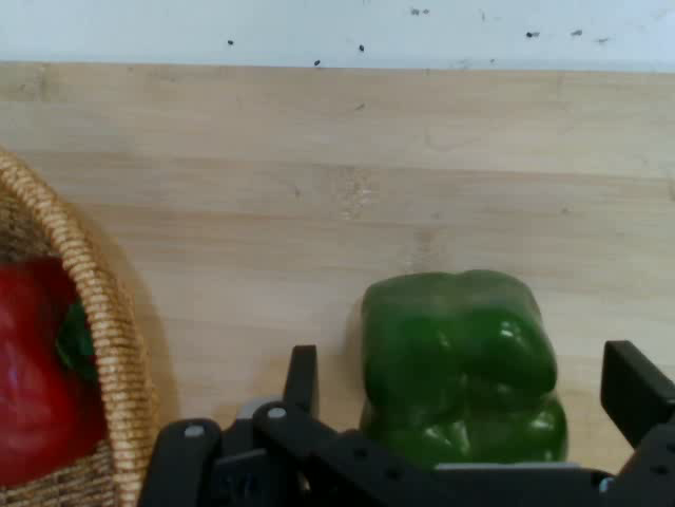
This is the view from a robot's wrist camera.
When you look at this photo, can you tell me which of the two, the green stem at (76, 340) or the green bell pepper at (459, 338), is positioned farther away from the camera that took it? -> The green stem.
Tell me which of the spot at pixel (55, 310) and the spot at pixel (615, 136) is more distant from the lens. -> The spot at pixel (615, 136).
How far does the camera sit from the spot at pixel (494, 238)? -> Around 10.4 in.
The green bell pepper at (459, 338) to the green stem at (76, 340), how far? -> Around 5.2 in.
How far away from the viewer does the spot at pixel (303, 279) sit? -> Around 10.8 in.
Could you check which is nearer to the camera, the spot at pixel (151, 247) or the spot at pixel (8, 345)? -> The spot at pixel (8, 345).
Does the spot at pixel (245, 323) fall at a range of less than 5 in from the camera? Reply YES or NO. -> NO.
